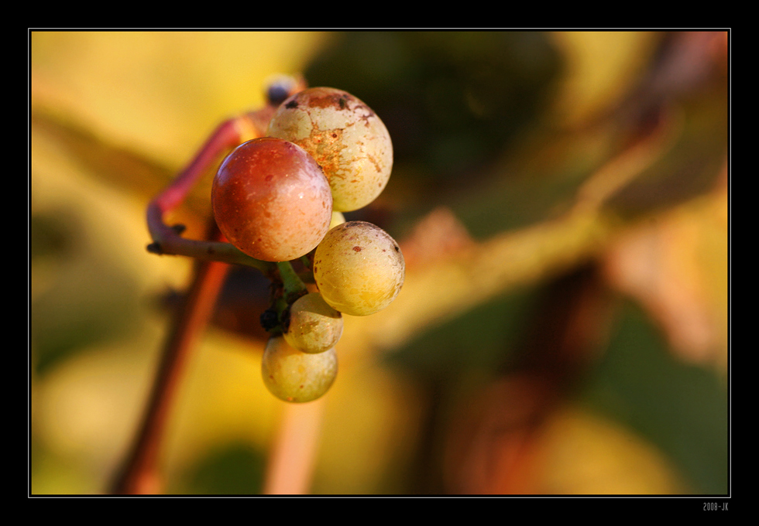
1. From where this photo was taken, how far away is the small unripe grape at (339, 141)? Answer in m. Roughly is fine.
0.09
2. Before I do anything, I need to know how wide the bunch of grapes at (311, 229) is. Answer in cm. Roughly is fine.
2
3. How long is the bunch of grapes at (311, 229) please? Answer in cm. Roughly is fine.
4
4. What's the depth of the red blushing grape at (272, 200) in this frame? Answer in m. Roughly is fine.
0.08
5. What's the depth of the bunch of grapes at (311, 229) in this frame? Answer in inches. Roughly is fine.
3
